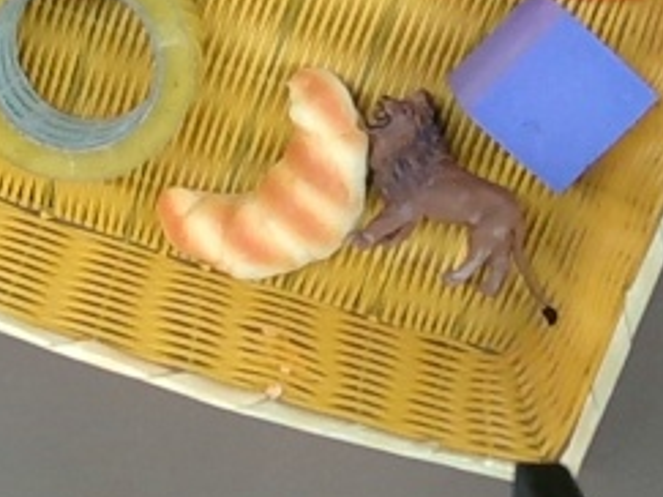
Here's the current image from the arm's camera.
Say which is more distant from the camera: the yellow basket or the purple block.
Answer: It would be the yellow basket.
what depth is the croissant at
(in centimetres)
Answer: Its depth is about 50.5cm.
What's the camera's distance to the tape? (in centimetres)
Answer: The depth is 49.3cm.
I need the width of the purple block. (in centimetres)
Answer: Close to 7.5cm.
